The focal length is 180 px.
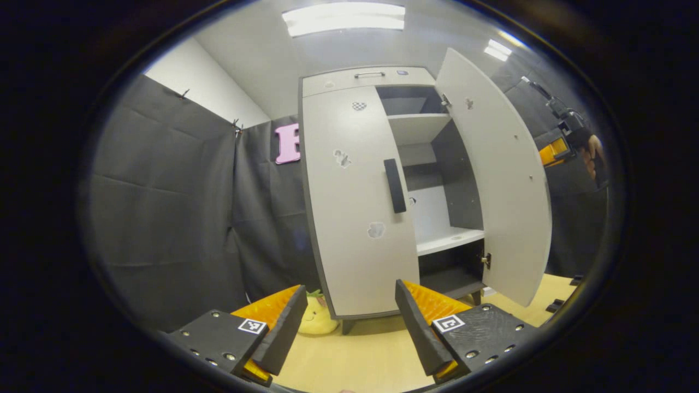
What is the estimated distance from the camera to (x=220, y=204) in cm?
88.2

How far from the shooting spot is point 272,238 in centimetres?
100.7

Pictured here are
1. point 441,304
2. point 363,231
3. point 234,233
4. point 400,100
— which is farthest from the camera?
point 234,233

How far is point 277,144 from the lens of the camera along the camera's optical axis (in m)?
1.08

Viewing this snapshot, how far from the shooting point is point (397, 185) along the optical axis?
1.330 feet

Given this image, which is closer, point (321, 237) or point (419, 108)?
point (321, 237)

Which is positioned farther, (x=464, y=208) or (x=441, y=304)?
(x=464, y=208)

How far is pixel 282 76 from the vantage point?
1.58 meters

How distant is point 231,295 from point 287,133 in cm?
126.7

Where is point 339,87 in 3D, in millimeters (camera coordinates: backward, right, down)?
(-513, -27, -469)

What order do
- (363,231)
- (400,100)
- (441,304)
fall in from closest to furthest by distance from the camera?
(441,304) < (363,231) < (400,100)

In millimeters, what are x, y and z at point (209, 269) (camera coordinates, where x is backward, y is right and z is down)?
(-665, -752, 429)

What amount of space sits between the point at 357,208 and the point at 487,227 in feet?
1.32

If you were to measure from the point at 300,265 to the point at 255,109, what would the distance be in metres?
2.30

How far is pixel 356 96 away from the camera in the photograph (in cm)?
49.5

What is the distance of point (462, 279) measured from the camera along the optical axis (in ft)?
1.59

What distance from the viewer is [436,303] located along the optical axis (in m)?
0.09

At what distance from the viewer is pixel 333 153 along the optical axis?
474 mm

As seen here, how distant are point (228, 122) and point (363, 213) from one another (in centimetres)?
131.6

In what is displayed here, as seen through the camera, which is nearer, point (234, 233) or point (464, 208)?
point (464, 208)

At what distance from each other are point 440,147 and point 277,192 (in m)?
0.94

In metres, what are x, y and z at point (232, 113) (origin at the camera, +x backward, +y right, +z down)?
(-1.390, -1.258, -1.087)

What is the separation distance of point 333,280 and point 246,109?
2.32m
